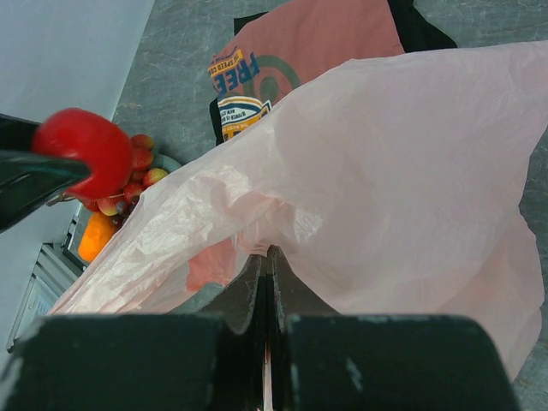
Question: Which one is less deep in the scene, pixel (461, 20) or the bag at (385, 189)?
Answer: the bag at (385, 189)

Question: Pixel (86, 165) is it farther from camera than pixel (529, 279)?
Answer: nope

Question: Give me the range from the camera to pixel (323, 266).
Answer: 16.9 cm

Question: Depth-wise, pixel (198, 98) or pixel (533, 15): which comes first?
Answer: pixel (533, 15)

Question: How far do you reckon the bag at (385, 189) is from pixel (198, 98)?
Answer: 43.7 cm

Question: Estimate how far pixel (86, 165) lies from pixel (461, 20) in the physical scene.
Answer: 41.2 cm

